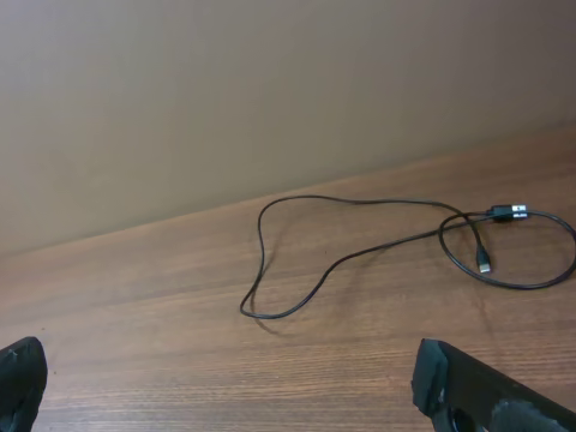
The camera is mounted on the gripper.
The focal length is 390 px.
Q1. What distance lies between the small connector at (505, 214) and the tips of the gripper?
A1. I'd put it at 400 mm.

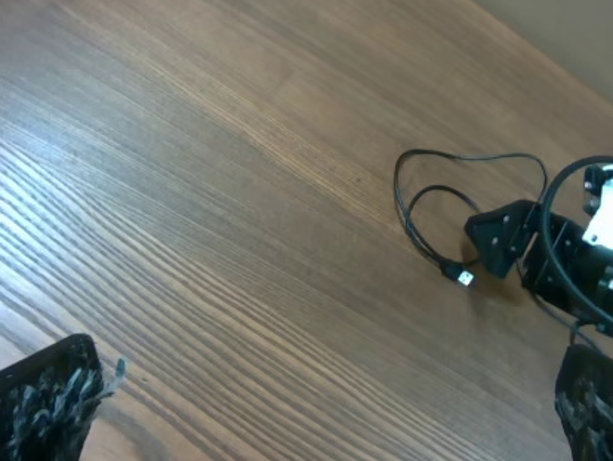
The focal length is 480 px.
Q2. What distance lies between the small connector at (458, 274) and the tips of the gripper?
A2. I'd put it at 394 mm.

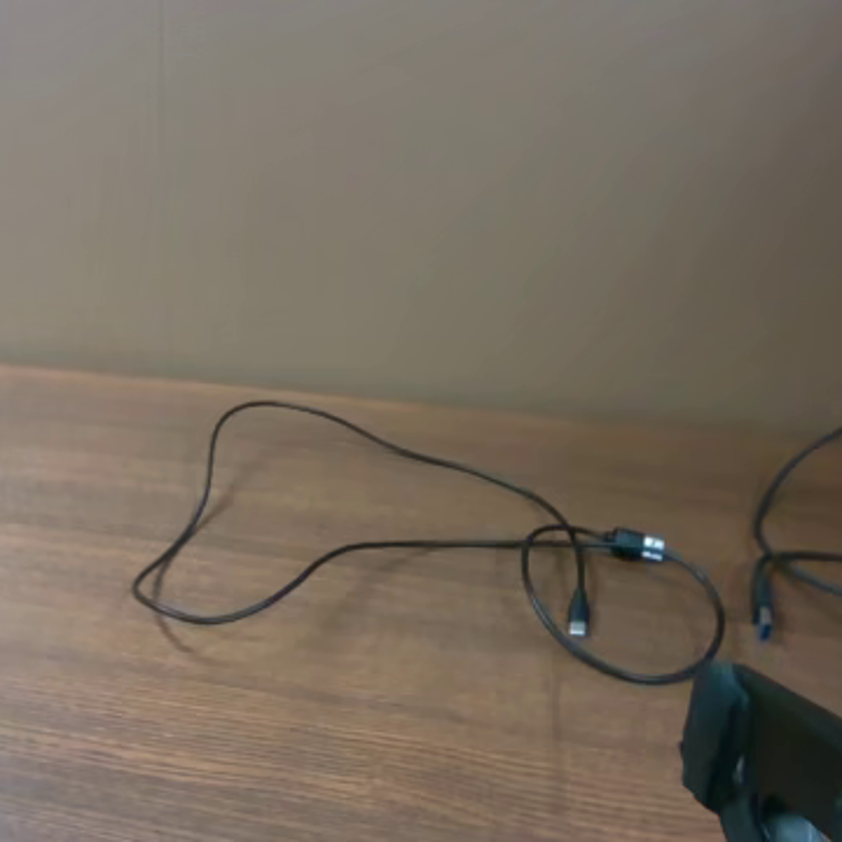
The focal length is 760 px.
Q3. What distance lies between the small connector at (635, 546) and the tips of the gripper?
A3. I'd put it at 393 mm.

